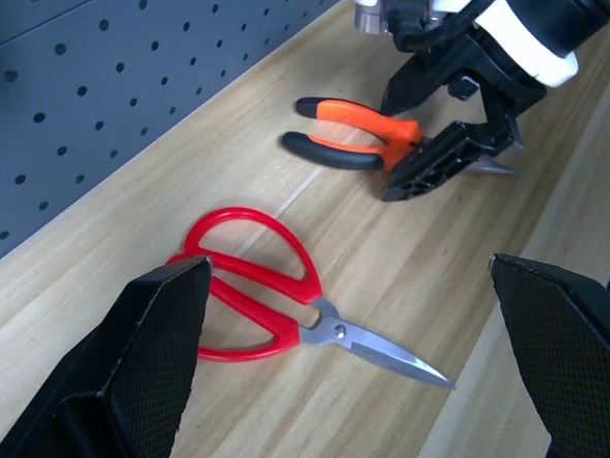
If I'm looking through this camera, how far away is the spot at (342,37)? About 338 millimeters.
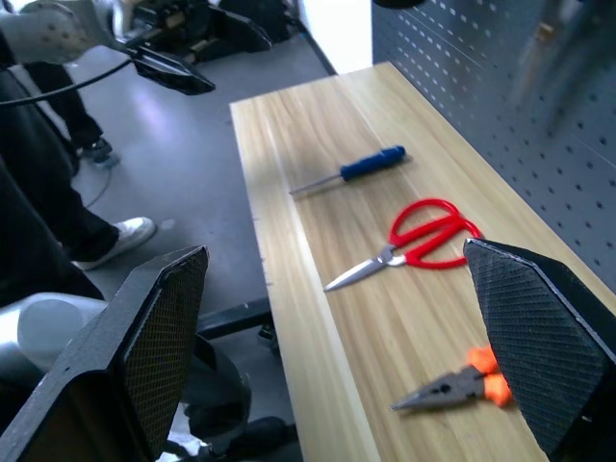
If I'm looking through this camera, how far away is the spot at (464,188)? About 416 millimeters.
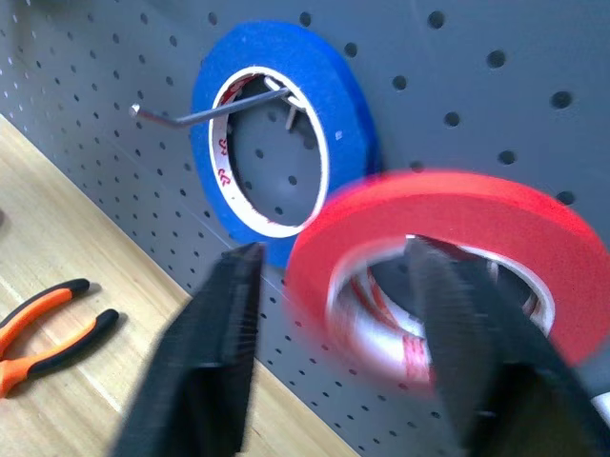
If I'm looking through this camera, how far away is the spot at (95,205)? About 354 millimeters.
